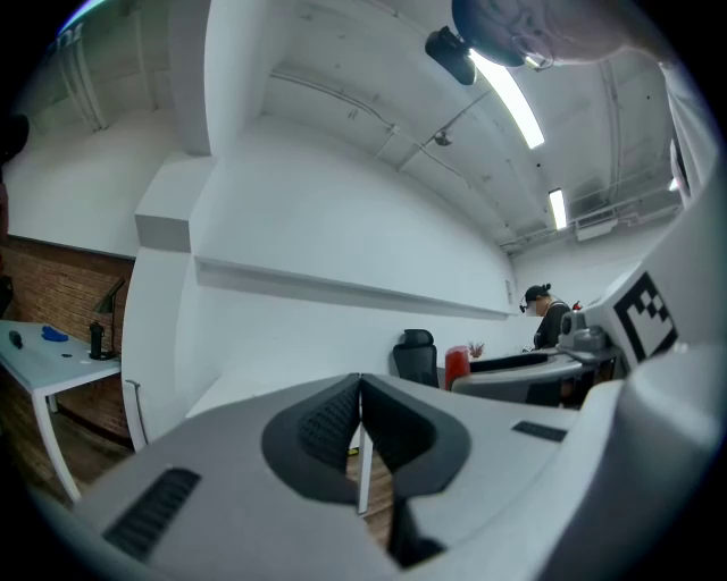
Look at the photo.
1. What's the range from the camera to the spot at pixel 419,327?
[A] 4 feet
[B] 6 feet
[B] 6 feet
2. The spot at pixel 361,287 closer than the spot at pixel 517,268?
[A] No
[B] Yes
[B] Yes
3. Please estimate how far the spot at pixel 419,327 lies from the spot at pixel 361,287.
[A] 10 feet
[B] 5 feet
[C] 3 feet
[C] 3 feet
